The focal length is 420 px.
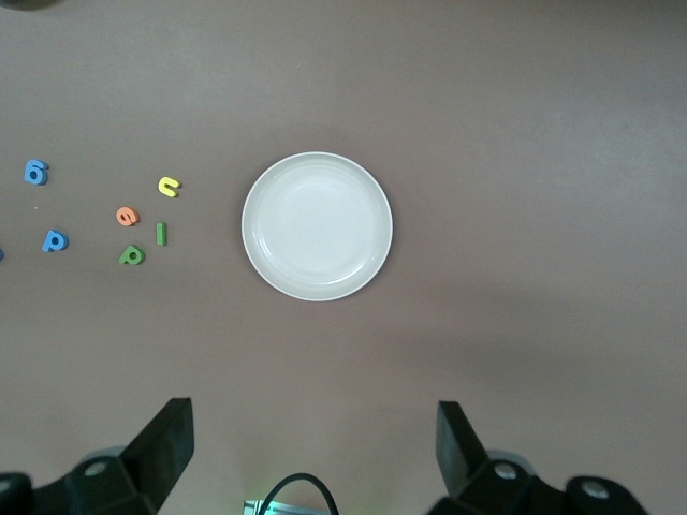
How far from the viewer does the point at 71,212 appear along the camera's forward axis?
57.6 cm

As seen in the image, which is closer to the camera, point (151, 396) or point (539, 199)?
point (539, 199)

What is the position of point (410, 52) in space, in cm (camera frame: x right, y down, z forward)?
(8.1, -26.1, 51.9)

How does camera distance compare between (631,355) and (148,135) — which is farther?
(631,355)

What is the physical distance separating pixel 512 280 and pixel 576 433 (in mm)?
268

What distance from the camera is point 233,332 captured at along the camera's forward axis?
2.000 ft

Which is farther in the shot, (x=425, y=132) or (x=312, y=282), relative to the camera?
(x=312, y=282)

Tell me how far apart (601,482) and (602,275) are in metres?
0.564

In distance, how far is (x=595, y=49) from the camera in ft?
1.685

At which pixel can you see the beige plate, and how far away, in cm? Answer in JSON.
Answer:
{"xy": [317, 224], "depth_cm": 56.8}

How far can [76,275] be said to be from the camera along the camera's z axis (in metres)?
0.596

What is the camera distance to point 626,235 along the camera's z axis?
563 millimetres

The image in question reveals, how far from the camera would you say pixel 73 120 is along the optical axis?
54.8 centimetres

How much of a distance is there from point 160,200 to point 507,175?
0.471m

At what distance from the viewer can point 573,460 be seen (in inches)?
25.04

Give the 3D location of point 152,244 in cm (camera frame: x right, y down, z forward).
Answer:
(-27.2, -2.1, 58.3)

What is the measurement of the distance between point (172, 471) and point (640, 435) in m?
0.731

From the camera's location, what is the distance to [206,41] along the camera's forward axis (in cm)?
52.2
